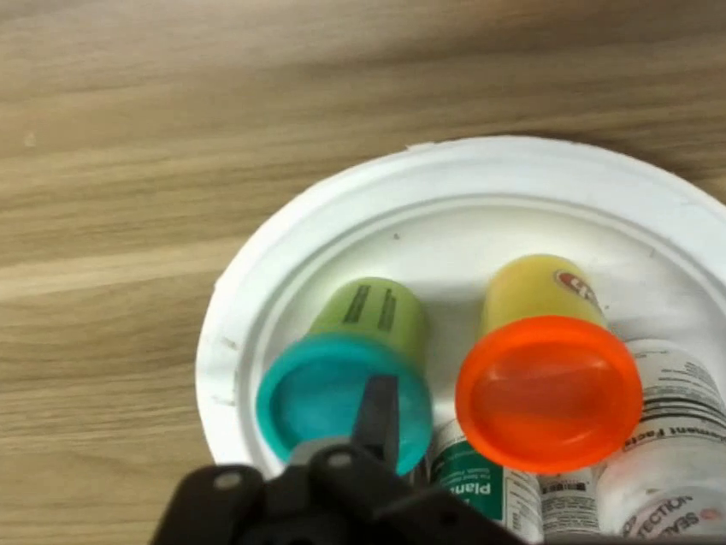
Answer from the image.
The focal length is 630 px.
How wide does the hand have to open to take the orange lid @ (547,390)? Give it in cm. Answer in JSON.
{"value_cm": 4.9}

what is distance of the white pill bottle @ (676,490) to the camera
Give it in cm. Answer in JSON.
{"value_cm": 16.9}

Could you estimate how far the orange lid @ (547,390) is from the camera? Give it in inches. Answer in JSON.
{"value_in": 6.6}

